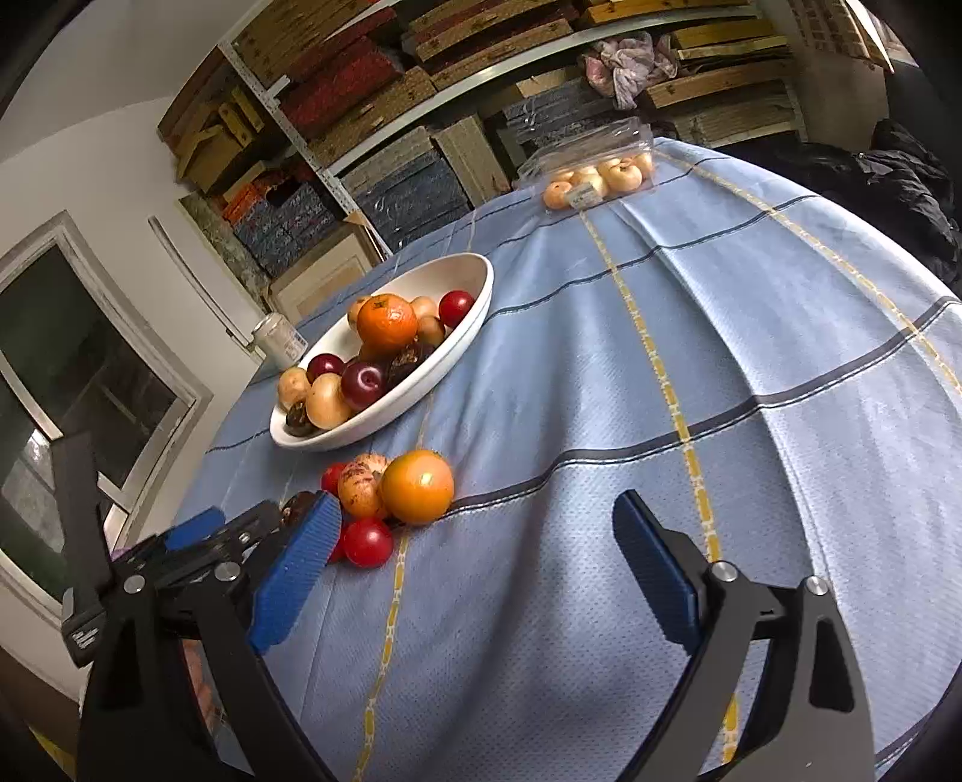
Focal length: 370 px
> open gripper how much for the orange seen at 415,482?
38 millimetres
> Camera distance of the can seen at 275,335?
Close to 510 millimetres.
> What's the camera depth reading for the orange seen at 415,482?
About 175 millimetres.
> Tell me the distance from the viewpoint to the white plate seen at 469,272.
That's 342 millimetres.
